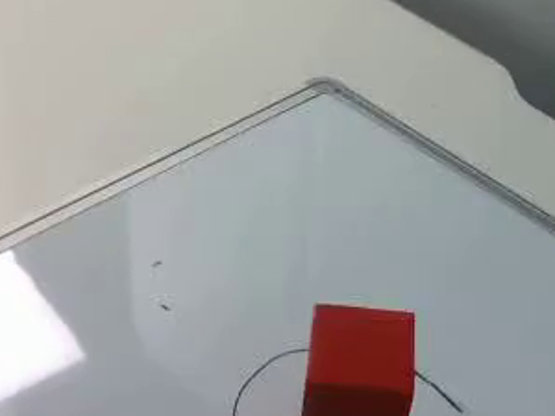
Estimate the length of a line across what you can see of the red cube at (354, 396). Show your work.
True span ≈ 4.9 cm
Edges: (303, 391), (412, 403)
Apparent span = sqrt((412 - 303)^2 + (403 - 391)^2) = 110 px
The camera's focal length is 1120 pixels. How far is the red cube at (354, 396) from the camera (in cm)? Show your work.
Depth = focal length * true span / apparent span = 1120 * 4.9 / 110 = 49.9 cm
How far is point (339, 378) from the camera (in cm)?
50.8
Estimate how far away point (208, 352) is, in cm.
63.6
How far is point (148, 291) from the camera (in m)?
0.665
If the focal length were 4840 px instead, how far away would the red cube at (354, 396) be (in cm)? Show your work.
Depth = focal length * true span / apparent span = 4840 * 4.9 / 110 = 215.6 cm
